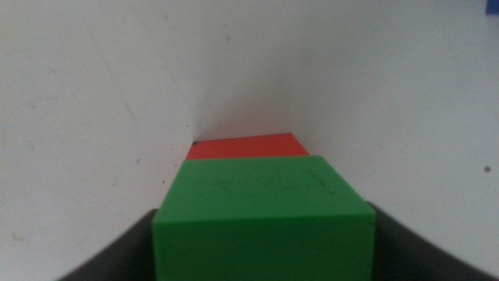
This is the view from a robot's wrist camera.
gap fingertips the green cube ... 2.9 centimeters.
